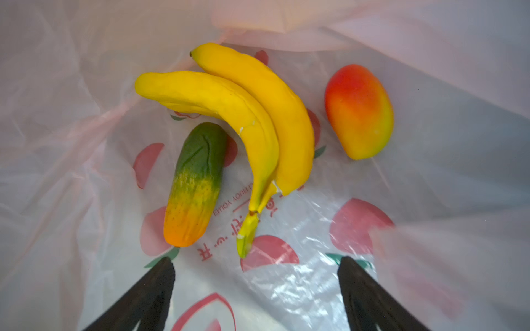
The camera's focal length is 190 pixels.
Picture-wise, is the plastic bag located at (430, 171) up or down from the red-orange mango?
down
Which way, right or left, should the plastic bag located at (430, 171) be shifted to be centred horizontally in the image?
left
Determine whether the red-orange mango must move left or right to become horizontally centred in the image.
left
